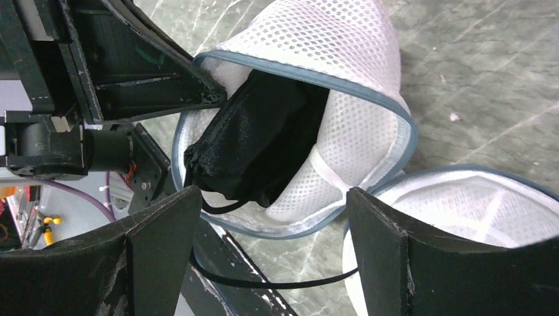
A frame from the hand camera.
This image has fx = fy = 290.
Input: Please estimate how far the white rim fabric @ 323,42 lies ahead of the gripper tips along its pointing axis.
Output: about 2.3 inches
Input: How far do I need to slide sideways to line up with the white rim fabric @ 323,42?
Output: right 1.0 inches
